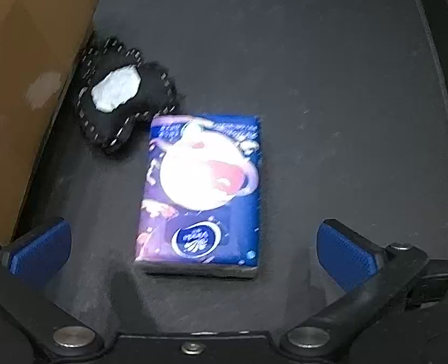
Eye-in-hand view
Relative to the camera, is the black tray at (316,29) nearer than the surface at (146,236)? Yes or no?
No.
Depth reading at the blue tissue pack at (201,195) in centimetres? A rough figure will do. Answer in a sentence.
The blue tissue pack at (201,195) lies at roughly 17 cm from the camera.
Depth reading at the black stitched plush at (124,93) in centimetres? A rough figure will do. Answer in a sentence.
The camera is separated from the black stitched plush at (124,93) by 20 cm.
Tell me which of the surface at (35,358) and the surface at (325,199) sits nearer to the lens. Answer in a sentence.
Of the surface at (35,358) and the surface at (325,199), the one in front from the camera's view is the surface at (35,358).
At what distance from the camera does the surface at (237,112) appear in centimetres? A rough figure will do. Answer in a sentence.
The camera is separated from the surface at (237,112) by 21 cm.
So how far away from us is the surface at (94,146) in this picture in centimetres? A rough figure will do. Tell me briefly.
The surface at (94,146) sits 21 cm from the camera.
